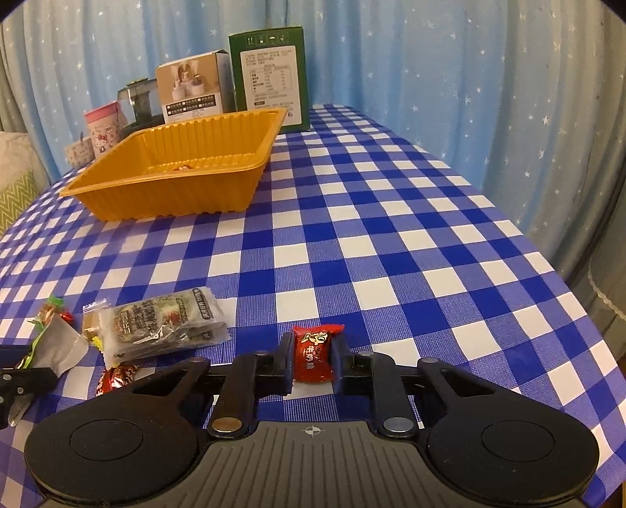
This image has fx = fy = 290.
real distance the surface at column 330, row 126 to the surface at column 199, row 366: 54.3 cm
distance from the surface at column 93, row 287 to the surface at column 370, row 77: 80.2 cm
viewer distance to the surface at column 330, row 126: 52.2 cm
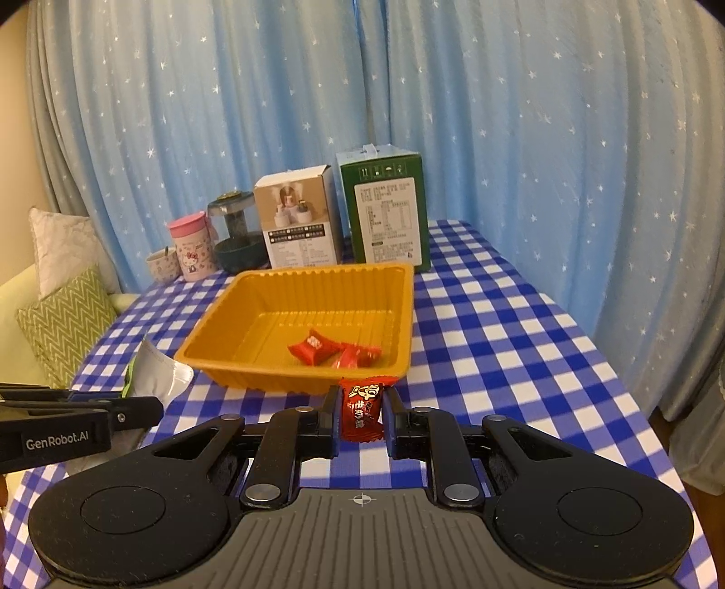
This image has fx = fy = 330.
real distance the surface at column 130, row 89 to the surface at column 424, row 287: 114.4 cm
distance from the surface at column 400, row 325 to the surface at column 488, row 562: 32.8 cm
viewer distance to the surface at column 424, row 287: 53.4 cm
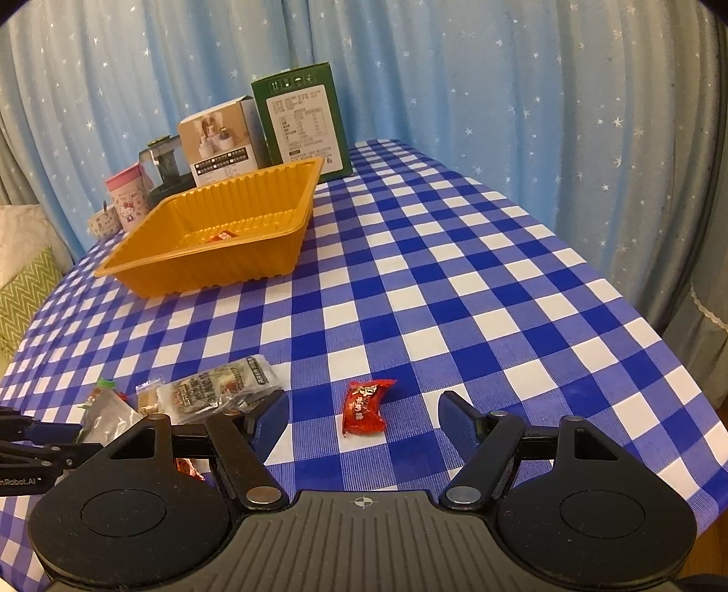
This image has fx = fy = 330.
real distance the surface at column 123, row 267 to the surface at column 275, row 457: 27.2 cm
distance from the surface at column 448, row 202 to the surface at column 653, row 348: 30.0 cm
viewer distance to the surface at column 275, row 457: 19.0 cm
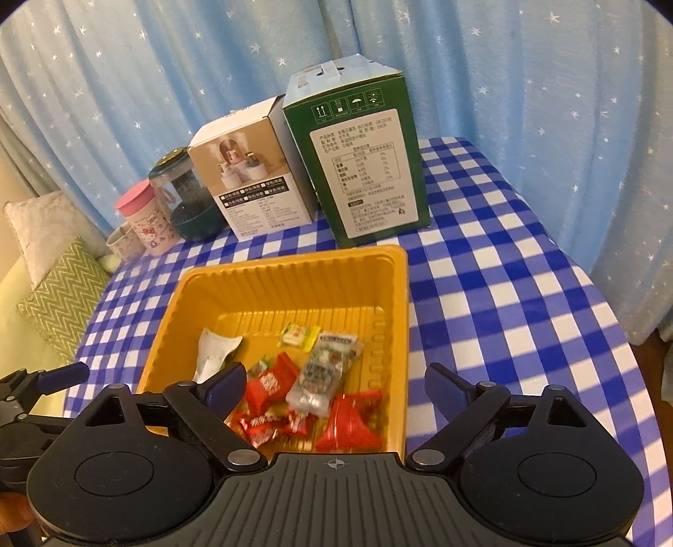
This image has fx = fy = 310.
real distance the surface at column 155, row 305 to the surface at column 341, row 405: 37.7 cm
distance from the surface at column 323, row 407 to the surface at column 562, row 242: 81.5 cm
viewer distance to the surface at column 341, row 405: 25.1 cm
